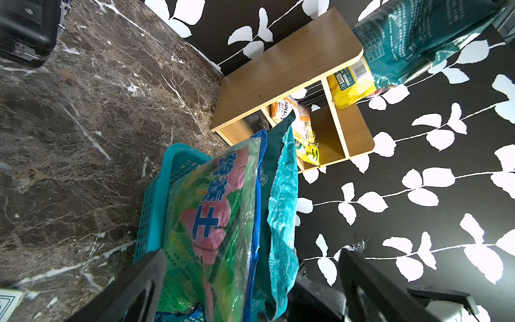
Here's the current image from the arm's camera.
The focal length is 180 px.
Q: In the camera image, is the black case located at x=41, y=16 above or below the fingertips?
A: Above
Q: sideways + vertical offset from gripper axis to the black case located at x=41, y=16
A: Left 23.8 cm; up 12.9 cm
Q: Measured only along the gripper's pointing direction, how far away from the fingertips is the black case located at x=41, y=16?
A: 18.6 cm
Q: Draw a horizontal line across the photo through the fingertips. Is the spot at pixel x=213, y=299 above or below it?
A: Below
